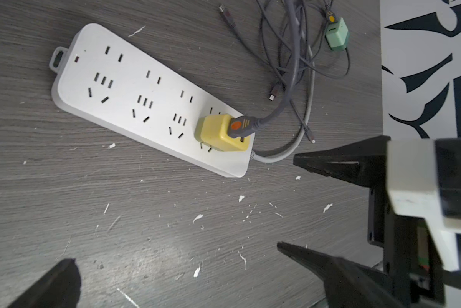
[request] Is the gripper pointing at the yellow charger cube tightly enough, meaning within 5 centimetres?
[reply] Yes.
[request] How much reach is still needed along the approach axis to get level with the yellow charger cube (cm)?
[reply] 17.2
